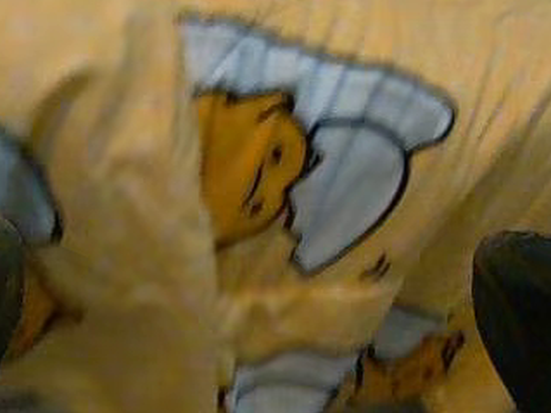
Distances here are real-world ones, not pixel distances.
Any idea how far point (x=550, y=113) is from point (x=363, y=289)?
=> 0.199 m
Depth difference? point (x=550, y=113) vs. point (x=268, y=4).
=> 0.106 m
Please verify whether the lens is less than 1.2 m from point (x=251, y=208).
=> Yes
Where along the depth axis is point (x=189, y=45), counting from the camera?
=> 0.419 m
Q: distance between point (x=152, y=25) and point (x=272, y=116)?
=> 0.109 m
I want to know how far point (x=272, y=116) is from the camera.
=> 0.452 m
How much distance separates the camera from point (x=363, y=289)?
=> 0.539 m
